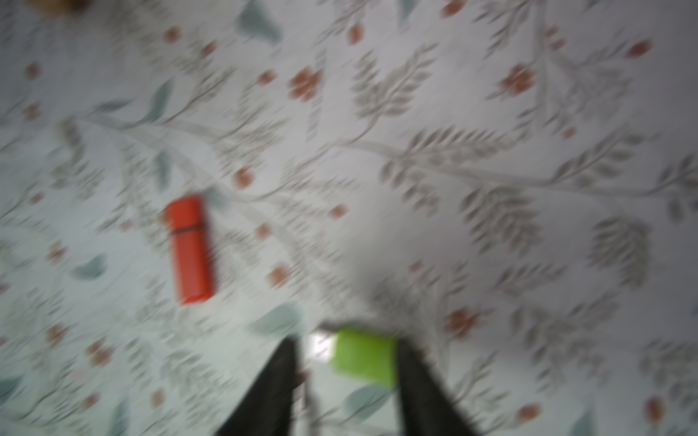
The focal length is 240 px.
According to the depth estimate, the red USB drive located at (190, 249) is 14 cm from the camera.
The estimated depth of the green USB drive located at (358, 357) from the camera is 12 cm.
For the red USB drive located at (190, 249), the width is 2 cm.
